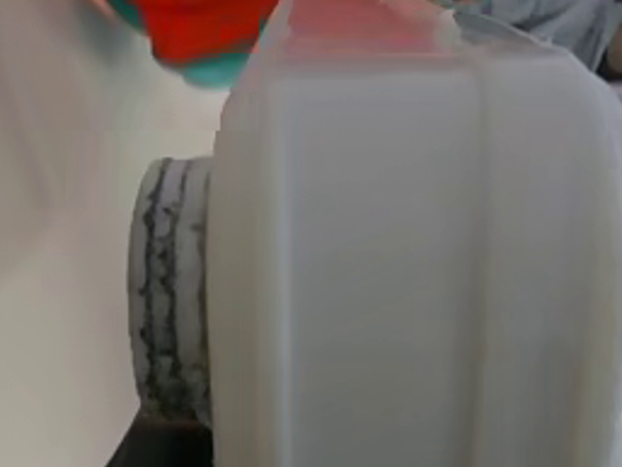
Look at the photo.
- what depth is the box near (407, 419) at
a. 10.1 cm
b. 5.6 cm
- b
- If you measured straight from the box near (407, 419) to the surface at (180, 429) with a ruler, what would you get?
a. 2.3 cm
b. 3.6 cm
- a
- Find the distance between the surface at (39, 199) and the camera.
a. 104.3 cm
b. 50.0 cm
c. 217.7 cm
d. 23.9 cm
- d
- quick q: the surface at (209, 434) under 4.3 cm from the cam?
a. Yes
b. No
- b
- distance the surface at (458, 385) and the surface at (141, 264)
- 2.6 cm
